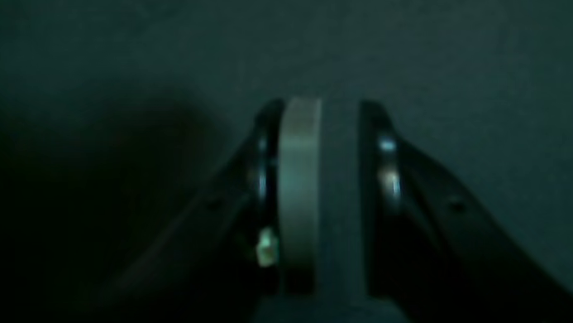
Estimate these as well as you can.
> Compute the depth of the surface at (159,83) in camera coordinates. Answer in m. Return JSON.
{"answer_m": 0.194}
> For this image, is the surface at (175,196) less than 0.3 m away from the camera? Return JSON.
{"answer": true}
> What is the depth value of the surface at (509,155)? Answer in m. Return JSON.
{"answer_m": 0.206}
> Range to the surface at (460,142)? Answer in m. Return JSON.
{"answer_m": 0.204}
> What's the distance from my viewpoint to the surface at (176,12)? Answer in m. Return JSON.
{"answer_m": 0.189}
